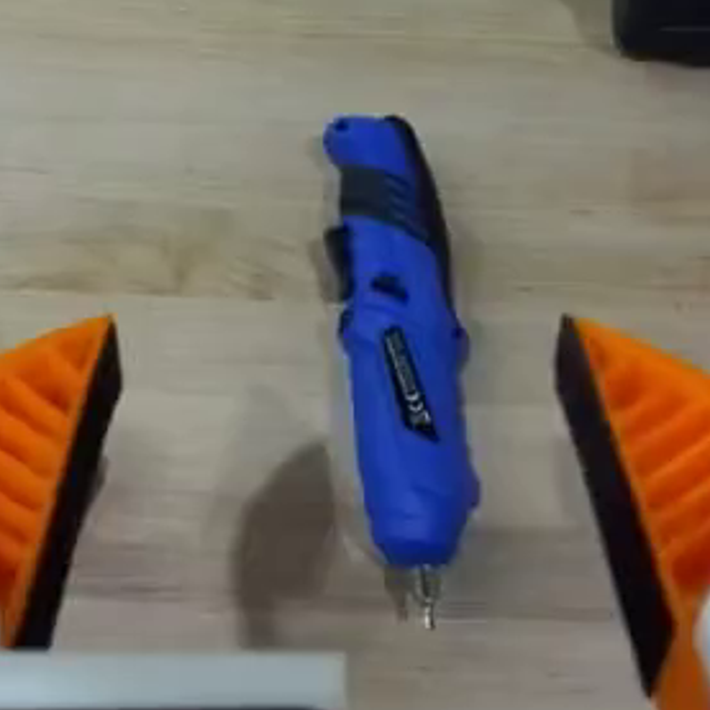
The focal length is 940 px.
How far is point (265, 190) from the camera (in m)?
0.459
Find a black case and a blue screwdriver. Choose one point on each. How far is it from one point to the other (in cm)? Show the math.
Black case: pixel (708, 11), depth ≈ 43.8 cm
Blue screwdriver: pixel (388, 239), depth ≈ 41.1 cm
Gap in the image plane ≈ 18.6 cm
Depth gap = 43.8 - 41.1 = 2.7 cm
Distance = sqrt(gap in the image plane^2 + depth gap^2) = sqrt(18.6^2 + 2.7^2) = 18.8 cm
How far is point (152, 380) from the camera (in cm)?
43.0
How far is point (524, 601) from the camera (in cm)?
39.9
